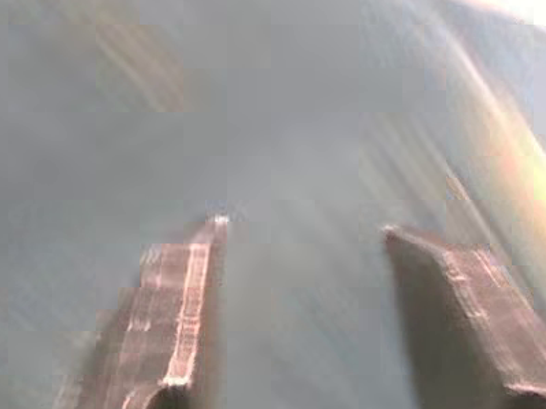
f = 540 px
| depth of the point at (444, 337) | 7.5 centimeters. |
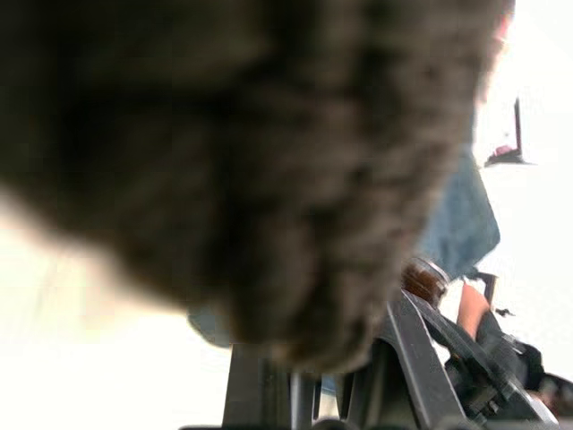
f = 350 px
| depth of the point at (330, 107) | 5.6 centimeters. |
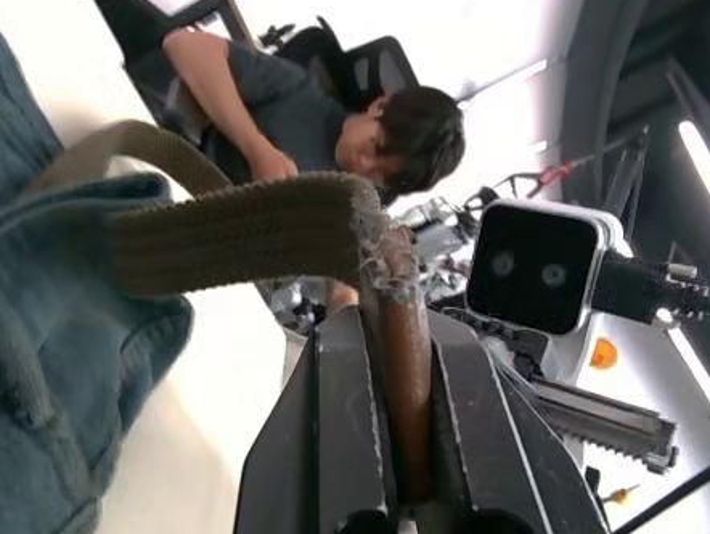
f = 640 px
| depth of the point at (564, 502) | 6.2 centimeters. |
